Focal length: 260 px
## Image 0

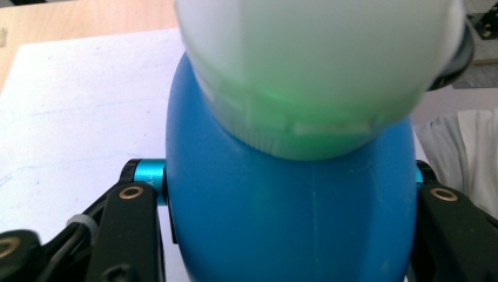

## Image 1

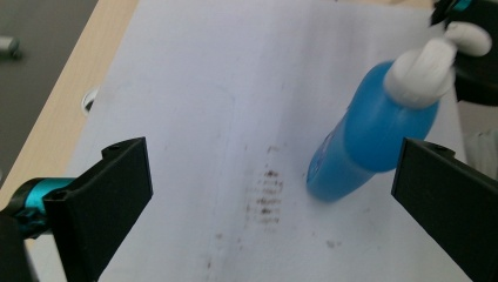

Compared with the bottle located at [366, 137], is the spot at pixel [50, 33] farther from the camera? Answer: yes
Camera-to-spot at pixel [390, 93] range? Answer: about 15.2 centimetres
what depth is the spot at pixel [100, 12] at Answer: about 45.9 centimetres
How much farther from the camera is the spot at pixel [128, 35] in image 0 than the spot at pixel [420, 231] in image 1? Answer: 8.4 centimetres
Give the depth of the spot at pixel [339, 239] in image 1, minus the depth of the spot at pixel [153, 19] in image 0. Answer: -10.0 centimetres
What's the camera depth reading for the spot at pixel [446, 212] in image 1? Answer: about 7.4 centimetres
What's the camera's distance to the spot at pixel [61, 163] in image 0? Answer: about 28.6 centimetres
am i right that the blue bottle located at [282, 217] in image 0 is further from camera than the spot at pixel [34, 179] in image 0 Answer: no
